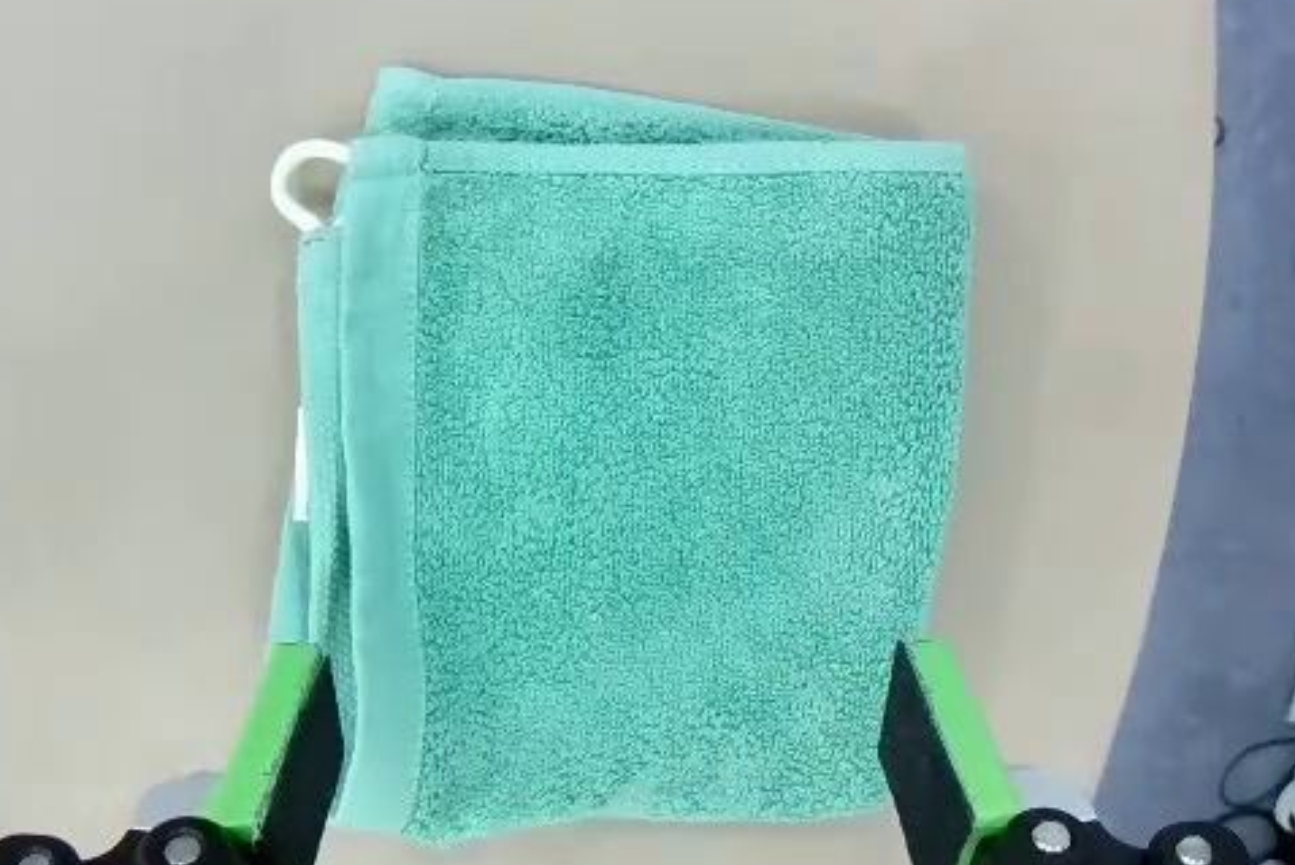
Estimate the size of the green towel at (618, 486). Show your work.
Real span ≈ 19.2 cm
Opposite edges: (591, 813), (650, 100)
Span in pixels = sqrt((650 - 591)^2 + (813 - 100)^2) = 715 px
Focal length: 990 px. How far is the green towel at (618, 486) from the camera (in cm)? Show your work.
Depth = focal length * real span / span in pixels = 990 * 19.2 / 715 = 26.6 cm
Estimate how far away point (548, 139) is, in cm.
26.3
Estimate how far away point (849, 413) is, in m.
0.246
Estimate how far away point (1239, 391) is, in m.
1.062
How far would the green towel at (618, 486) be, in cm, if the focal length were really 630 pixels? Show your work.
Depth = focal length * real span / span in pixels = 630 * 19.2 / 715 = 16.9 cm
